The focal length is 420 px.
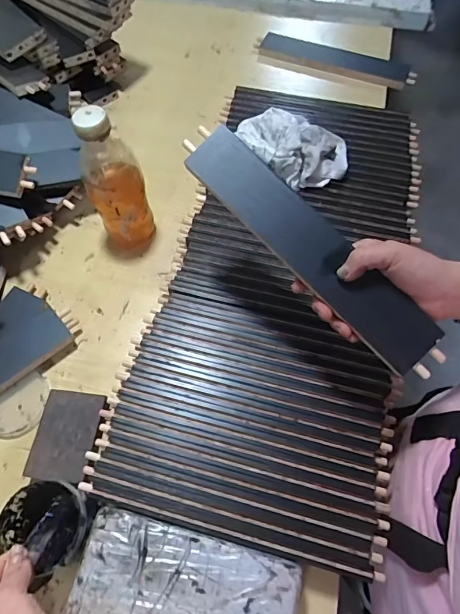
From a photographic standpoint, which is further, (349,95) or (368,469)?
(349,95)

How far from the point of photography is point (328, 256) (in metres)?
0.388

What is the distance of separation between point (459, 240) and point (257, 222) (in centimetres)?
185.8

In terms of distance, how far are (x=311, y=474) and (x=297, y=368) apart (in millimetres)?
115

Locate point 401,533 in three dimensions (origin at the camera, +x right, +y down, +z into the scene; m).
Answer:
(0.170, 0.225, 0.420)

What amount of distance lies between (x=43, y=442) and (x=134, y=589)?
0.190m

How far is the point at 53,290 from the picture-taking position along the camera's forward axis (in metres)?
0.591

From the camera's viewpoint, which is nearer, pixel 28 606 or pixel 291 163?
pixel 28 606

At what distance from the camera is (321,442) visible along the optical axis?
0.452 m

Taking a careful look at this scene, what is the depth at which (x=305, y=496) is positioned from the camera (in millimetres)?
430

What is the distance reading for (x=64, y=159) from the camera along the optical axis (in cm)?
60.1

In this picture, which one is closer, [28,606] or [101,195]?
[28,606]

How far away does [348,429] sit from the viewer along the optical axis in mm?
458

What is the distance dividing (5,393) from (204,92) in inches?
24.77

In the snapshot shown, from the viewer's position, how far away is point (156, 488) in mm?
431

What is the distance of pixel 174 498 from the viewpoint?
0.426 meters

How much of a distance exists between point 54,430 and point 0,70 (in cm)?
56.8

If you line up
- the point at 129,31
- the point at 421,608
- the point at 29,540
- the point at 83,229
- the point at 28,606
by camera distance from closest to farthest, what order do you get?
the point at 28,606, the point at 29,540, the point at 421,608, the point at 83,229, the point at 129,31

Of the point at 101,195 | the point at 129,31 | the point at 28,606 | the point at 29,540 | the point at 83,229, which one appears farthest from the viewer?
the point at 129,31

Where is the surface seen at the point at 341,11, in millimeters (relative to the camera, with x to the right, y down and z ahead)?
(251, -662, 937)

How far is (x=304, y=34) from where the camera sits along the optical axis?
0.954 metres

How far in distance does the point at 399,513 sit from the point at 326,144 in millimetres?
476

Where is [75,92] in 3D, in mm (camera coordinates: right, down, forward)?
(-259, -359, 696)
